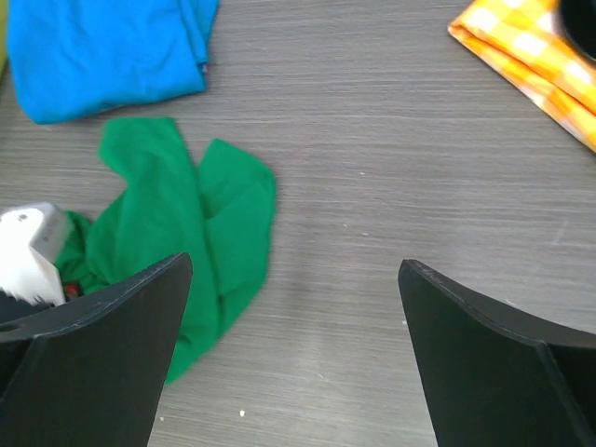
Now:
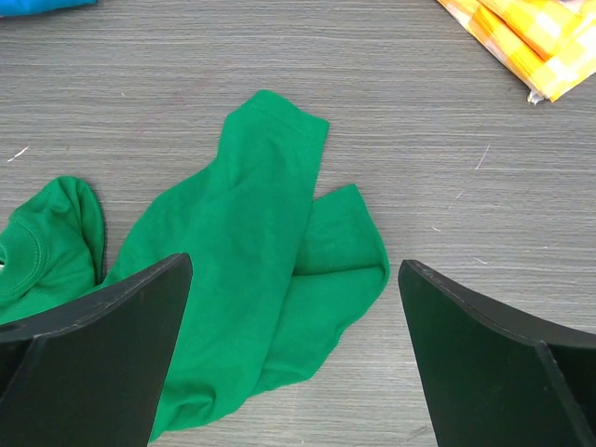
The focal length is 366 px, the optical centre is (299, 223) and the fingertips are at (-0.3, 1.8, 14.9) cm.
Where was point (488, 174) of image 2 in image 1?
[566, 250]
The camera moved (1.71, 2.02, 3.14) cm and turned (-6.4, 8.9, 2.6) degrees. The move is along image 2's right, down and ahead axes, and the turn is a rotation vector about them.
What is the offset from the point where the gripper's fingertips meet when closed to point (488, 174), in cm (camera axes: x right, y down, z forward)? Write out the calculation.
Same point in image 1: (566, 250)
Lens distortion: small
Corrected for the turn = (566, 250) rotated by (6.4, -8.9, -2.6) degrees = (487, 199)
Disparity in y = 199 − 174 = 25 px
Pixels from centre = 199 − 223 = -24 px
Depth = (focal length × move down − pixels from centre × move ahead) ÷ disparity = (366 × 2.02 − (-24) × 3.14) ÷ 25 = (739.32 − (-75.36)) ÷ 25 = 814.68 ÷ 25 = 32.6 cm
Right of the camera ≈ 17.0 cm
Down from the camera ≈ -4.4 cm
Offset = (right, down, depth) − fingertips = (17.0, -4.4, 32.6) − (-0.3, 1.8, 14.9) = (17.3, -6.2, 17.7) cm
Between the fingers? no
